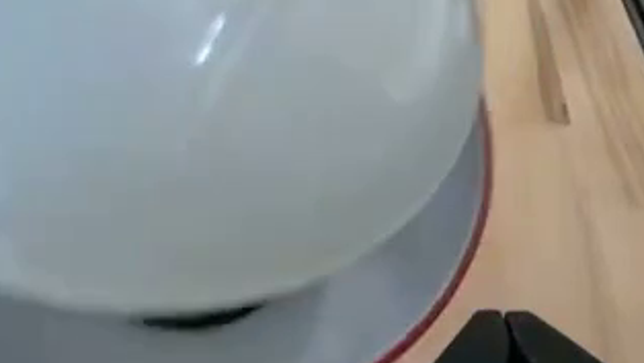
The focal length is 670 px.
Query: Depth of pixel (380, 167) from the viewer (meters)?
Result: 0.081 meters
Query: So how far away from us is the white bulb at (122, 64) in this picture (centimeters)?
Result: 7.8 centimeters
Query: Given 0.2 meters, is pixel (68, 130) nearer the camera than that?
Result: yep
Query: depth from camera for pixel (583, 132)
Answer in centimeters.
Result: 34.0 centimeters
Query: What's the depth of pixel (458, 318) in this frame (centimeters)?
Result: 24.7 centimeters
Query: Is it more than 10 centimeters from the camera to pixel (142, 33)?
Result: nope
